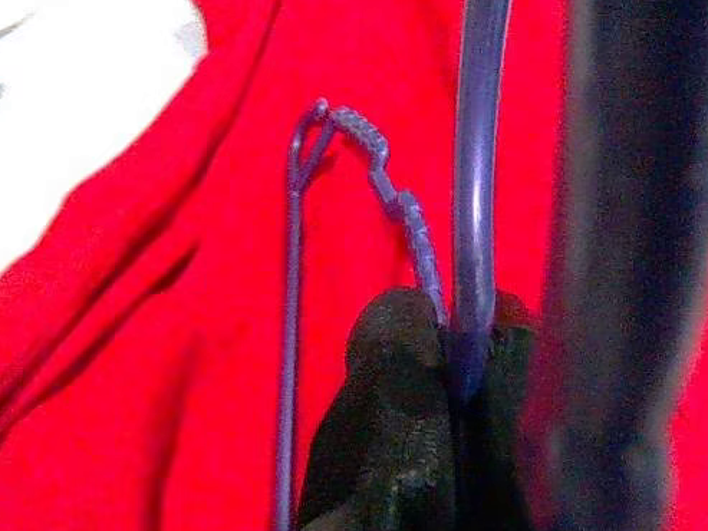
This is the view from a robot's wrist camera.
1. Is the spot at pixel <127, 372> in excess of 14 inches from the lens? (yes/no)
no
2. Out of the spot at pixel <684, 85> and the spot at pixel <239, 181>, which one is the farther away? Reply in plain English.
The spot at pixel <239, 181> is more distant.
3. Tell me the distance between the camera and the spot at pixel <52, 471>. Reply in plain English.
Estimated at 5.7 inches.
